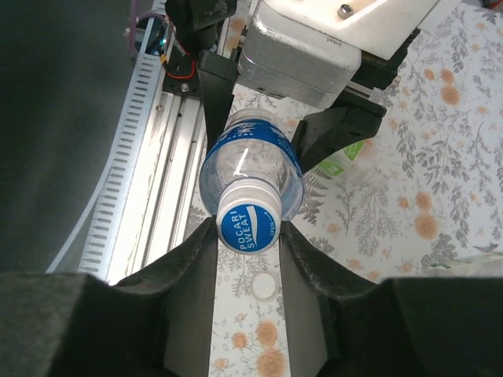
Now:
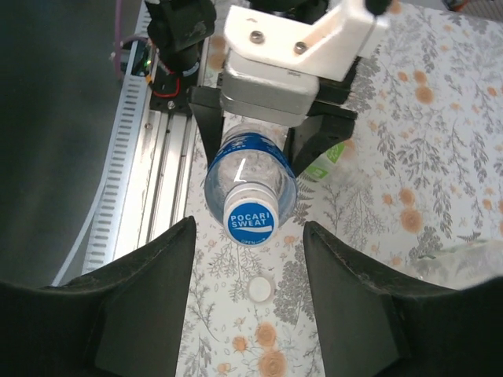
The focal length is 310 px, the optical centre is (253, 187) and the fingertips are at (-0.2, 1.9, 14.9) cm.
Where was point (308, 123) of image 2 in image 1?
[327, 115]
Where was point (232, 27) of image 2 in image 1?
out of view
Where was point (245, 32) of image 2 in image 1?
out of view
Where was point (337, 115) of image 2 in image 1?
[364, 108]
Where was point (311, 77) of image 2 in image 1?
[354, 49]
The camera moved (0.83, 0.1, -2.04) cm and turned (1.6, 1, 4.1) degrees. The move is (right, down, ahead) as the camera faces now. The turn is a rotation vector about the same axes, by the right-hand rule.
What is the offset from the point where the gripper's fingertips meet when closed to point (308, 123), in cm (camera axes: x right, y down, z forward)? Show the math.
Same point in image 1: (327, 115)
Lens distortion: small
With the camera's turn undone = (327, 115) rotated by (-1.6, -1, -4.1) degrees = (316, 119)
Parallax in x = 316 − 308 = 8 px, too small to triangulate
Depth ≈ 22.8 cm
Right of the camera = (x − centre x) × depth ÷ focal length = (308 − 253) × 22.8 ÷ 310 = 4.0 cm
Down from the camera = (y − centre y) × depth ÷ focal length = (123 − 187) × 22.8 ÷ 310 = -4.7 cm
From the fingertips = (right, down, depth) − fingertips = (4.0, -4.7, 22.8) − (-0.2, 1.9, 14.9) = (4.2, -6.6, 7.9) cm
Is that point where the fingertips would close? no
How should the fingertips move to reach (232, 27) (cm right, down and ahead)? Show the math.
Same point in image 1: out of view, so can't triangulate
Depth ≈ 13.4 cm
Right of the camera = (x − centre x) × depth ÷ focal length = (232 − 253) × 13.4 ÷ 310 = -0.9 cm
Down from the camera = (y − centre y) × depth ÷ focal length = (27 − 187) × 13.4 ÷ 310 = -6.9 cm
From the fingertips = (right, down, depth) − fingertips = (-0.9, -6.9, 13.4) − (-0.2, 1.9, 14.9) = (-0.7, -8.8, -1.5) cm
Is that point where the fingertips would close? no
